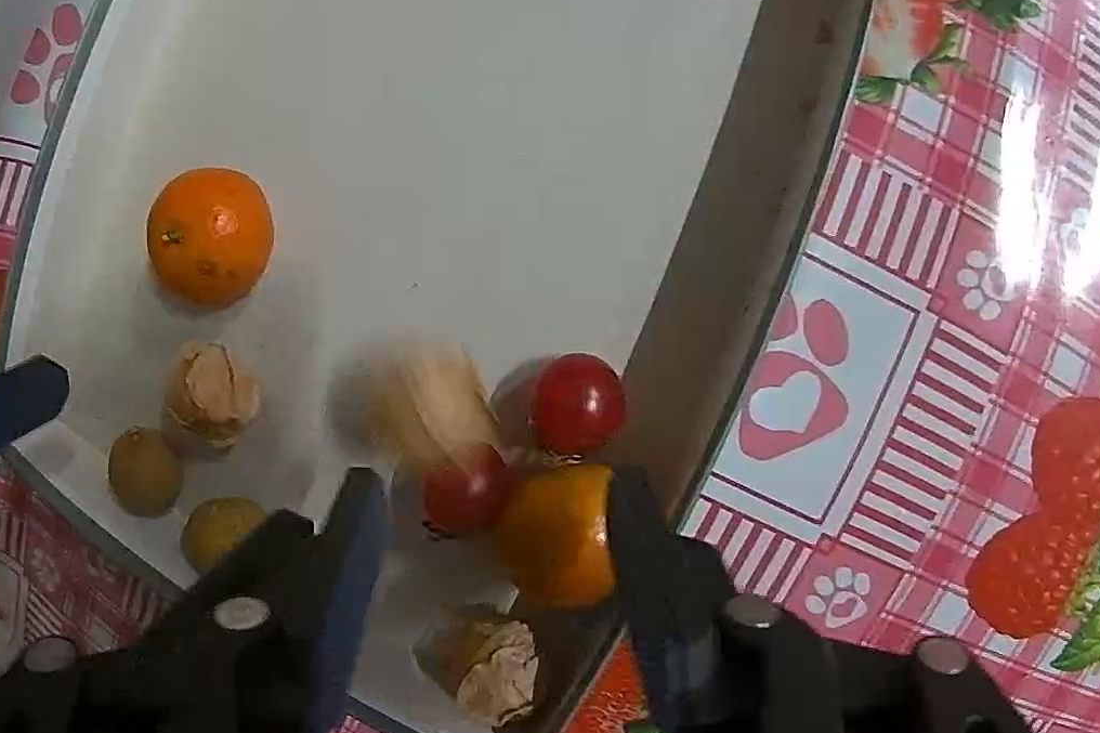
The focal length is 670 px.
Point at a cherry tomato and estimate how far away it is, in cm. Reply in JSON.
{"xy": [577, 408], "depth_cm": 14.9}
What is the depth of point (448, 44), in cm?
17.2
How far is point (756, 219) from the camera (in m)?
0.16
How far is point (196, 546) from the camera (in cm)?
17.2
